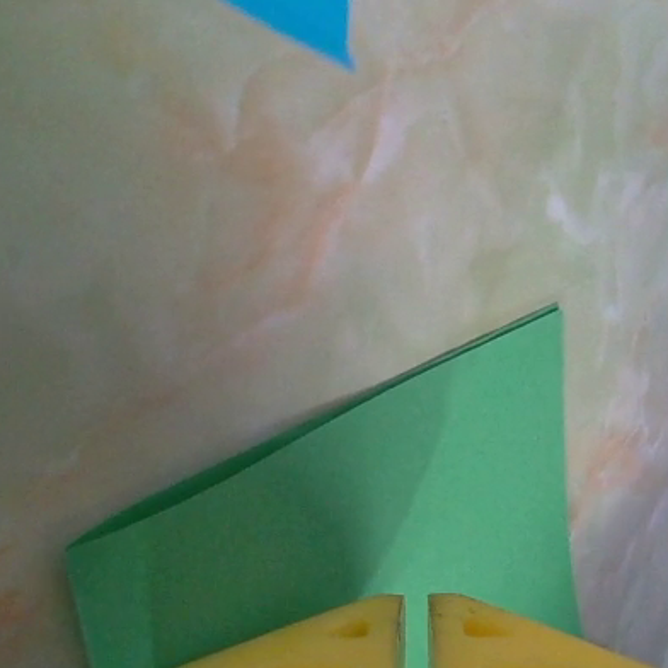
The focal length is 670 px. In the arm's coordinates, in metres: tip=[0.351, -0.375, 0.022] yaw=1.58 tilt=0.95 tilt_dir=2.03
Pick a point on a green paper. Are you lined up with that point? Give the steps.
Green paper: pixel (425, 479)
Going straight down, the gripper lands at: (378, 570)
Gap right in the picture ≈ 0.010 m
Gap up in the picture ≈ 0.012 m
Picture right, in the arm's axes = (cos(yaw), sin(yaw)) = (cos(1.58), sin(1.58)) = (-0.009, 1.000)
Picture up, in the arm's axes = (-sin(yaw), cos(yaw)) = (-1.000, -0.009)
Move = gap right * picture right + gap up * picture up = 0.010 * (-0.009, 1.000) + 0.012 * (-1.000, -0.009) = (-0.012, 0.010) m
Goal = tip + move = (0.351, -0.375) + (-0.012, 0.010) = (0.339, -0.365) m
Length of the move = sqrt((-0.012)^2 + 0.010^2) = 0.016 m
Lined up (within 0.02 m)? 0.016 < 0.02, so yes
